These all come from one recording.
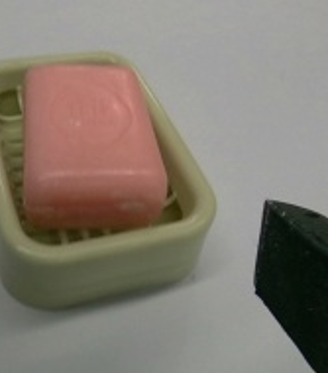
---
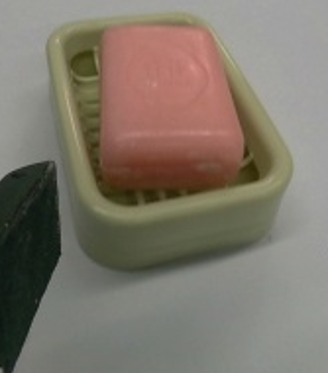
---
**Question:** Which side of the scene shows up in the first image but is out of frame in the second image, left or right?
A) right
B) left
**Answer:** A

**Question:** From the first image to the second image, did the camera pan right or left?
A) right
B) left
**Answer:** B

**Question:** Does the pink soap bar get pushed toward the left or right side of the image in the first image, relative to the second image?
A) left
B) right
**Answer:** A

